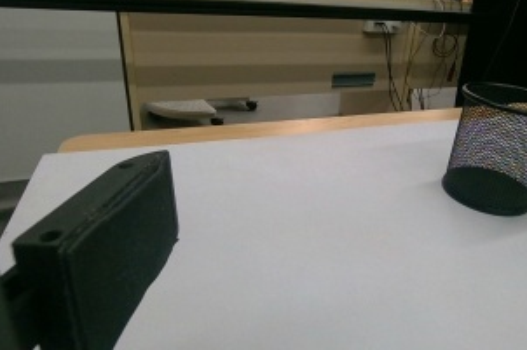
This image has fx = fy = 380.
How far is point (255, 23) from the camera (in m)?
1.405
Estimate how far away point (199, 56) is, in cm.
138.8
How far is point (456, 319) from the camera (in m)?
0.224
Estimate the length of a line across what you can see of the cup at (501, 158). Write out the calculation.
True size ≈ 12.4 cm
Edges: (488, 213), (519, 88)
Size in pixels = √((519 - 488)² + (213 - 88)²) = 129 px
